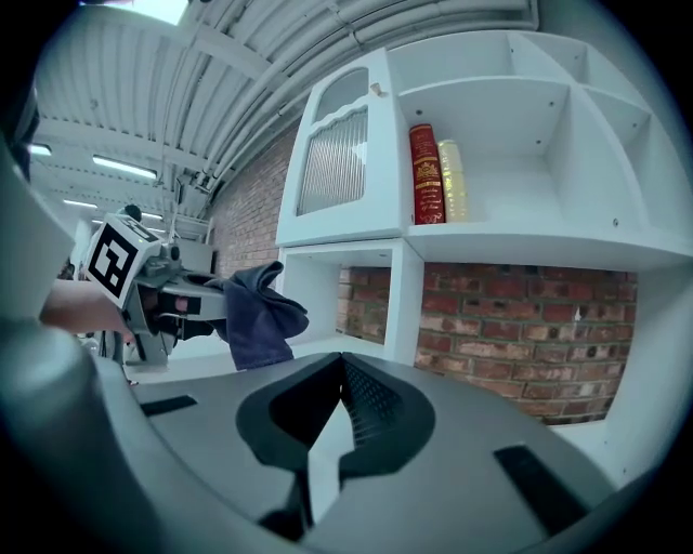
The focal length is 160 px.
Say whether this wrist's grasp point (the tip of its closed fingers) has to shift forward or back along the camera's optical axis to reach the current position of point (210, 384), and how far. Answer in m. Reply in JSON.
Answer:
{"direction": "back", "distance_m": 0.059}

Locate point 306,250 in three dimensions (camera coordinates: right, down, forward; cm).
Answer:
(-8.0, -4.9, 33.3)

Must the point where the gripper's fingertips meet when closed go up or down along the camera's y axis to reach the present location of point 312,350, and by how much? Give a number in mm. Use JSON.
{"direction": "down", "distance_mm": 137}

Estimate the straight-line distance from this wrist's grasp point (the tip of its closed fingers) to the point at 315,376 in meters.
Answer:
0.029

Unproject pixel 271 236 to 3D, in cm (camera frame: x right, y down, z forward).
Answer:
(-48.9, -24.9, 101.0)

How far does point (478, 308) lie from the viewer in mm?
376

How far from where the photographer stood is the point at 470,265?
1.295ft

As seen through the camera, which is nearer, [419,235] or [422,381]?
[422,381]

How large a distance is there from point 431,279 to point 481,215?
0.226m

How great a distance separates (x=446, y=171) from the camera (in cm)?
25.6

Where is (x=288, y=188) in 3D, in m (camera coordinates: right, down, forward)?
(-0.143, -0.215, 0.371)

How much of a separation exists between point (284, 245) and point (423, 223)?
0.301 m

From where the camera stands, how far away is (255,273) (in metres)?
0.170

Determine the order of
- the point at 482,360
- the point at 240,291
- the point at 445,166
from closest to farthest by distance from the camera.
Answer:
the point at 240,291 → the point at 445,166 → the point at 482,360

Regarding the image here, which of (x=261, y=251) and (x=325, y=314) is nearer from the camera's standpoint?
(x=325, y=314)

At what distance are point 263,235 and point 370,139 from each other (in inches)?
41.04

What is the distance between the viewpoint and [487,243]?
0.194 m

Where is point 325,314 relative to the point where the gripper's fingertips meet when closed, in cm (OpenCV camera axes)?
(-5.6, 7.3, 39.6)

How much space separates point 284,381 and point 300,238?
0.292m

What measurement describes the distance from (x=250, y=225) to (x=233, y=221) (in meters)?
0.571

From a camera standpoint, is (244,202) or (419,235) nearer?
(419,235)

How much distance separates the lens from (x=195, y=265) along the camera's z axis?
1652mm

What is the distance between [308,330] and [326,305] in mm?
100

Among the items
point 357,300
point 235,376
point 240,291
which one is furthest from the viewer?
point 357,300

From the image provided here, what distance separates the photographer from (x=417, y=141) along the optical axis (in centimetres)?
27.5

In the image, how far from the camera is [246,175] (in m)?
1.554

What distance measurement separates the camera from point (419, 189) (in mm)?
274
